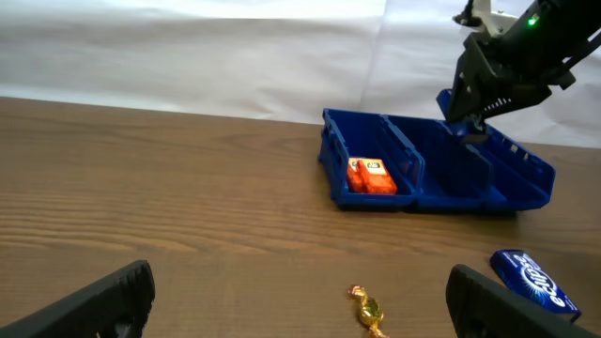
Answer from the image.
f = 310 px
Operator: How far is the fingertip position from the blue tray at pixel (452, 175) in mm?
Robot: I'd put it at 419 millimeters.
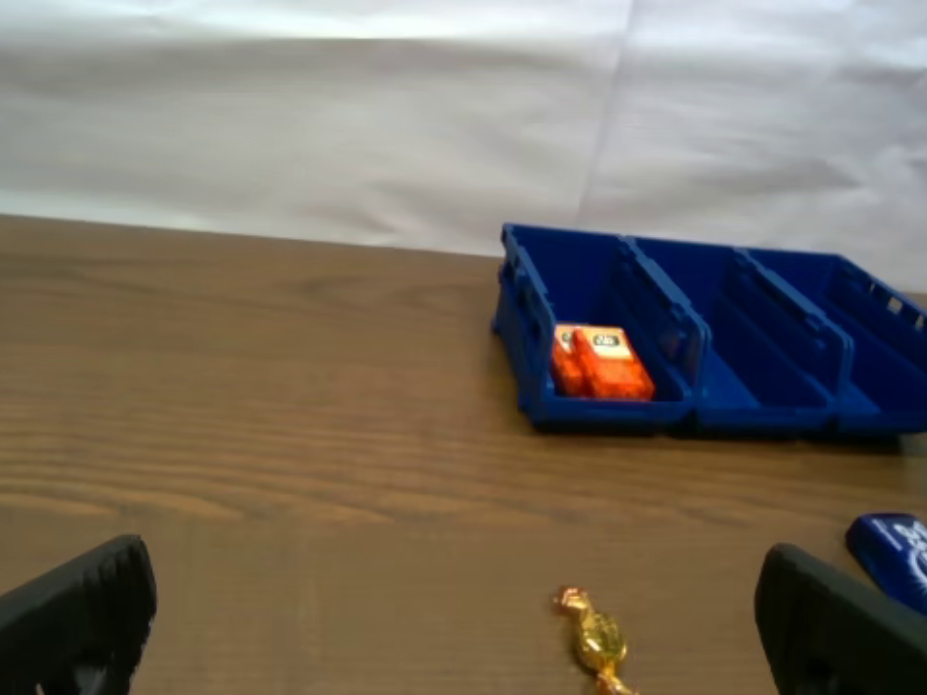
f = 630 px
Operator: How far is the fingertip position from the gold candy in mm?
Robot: I'd put it at 203 millimeters.
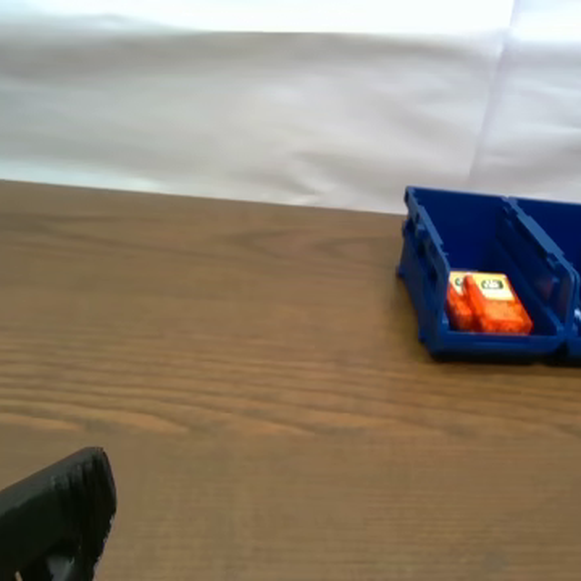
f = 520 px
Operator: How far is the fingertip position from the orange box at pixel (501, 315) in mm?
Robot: I'd put it at 308 millimeters.
